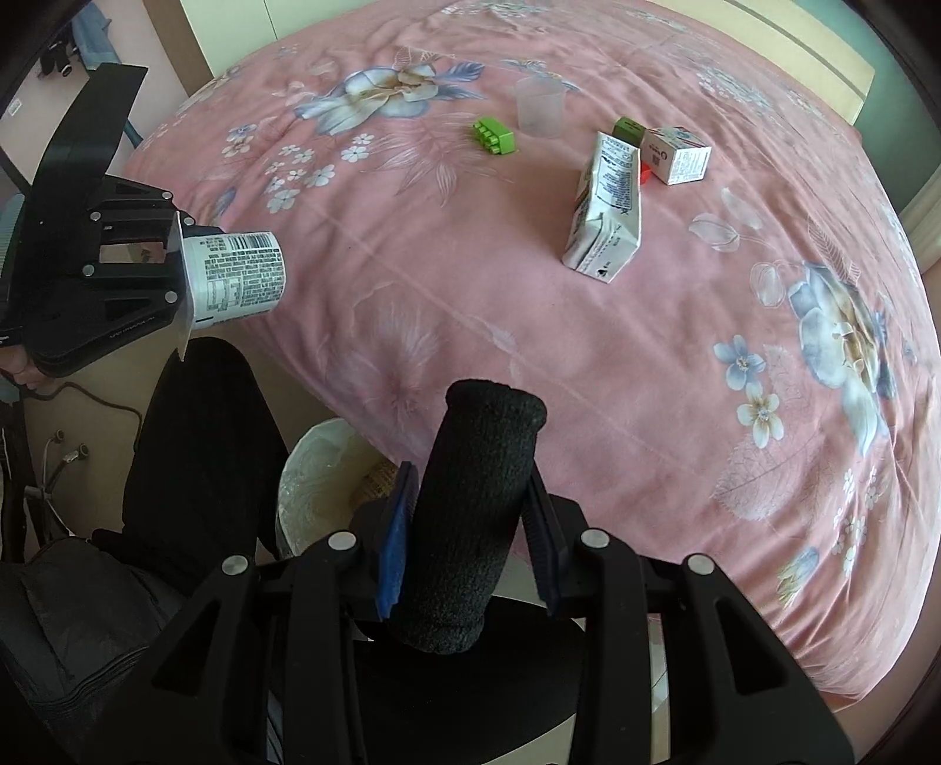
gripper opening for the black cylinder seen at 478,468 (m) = 0.028
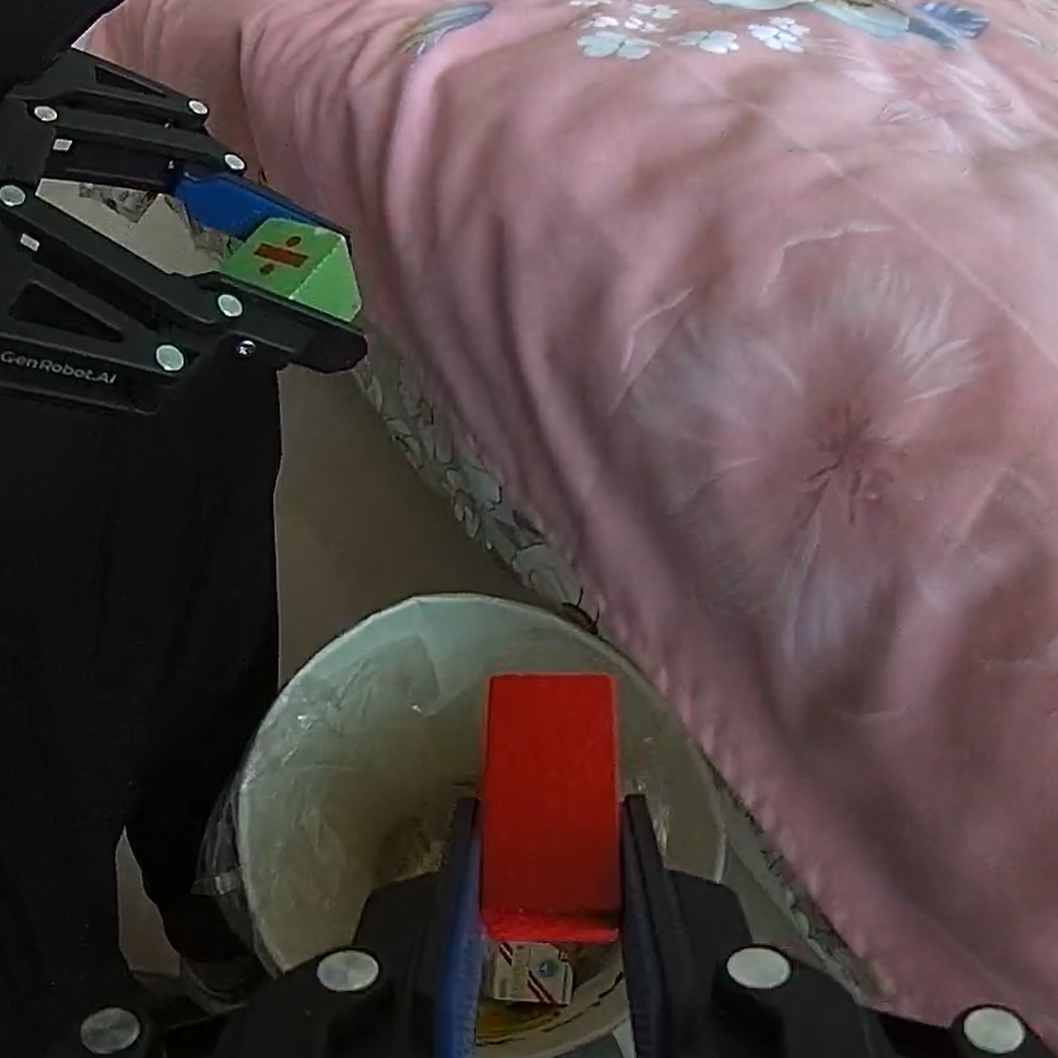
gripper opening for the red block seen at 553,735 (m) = 0.020
